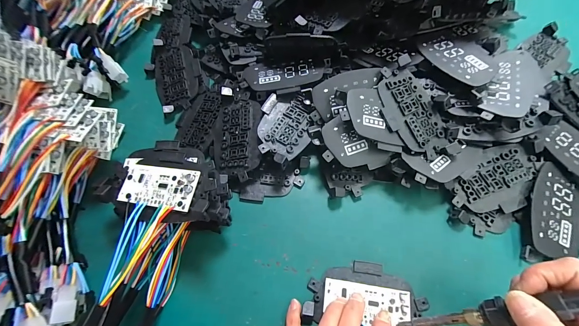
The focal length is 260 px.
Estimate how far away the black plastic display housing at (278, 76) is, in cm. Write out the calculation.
Edges: (241, 77), (322, 77)
Actual span ≈ 10.2 cm
Span in the image = 322 − 241 = 81 px
Depth = focal length × actual span ÷ span in the image = 260 × 10.2 ÷ 81 = 32.7 cm
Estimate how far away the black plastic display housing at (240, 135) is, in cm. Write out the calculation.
Edges: (241, 100), (240, 182)
Actual span ≈ 9.8 cm
Span in the image = √((241 − 240)² + (182 − 100)²) = 82 px
Depth = focal length × actual span ÷ span in the image = 260 × 9.8 ÷ 82 = 31.1 cm
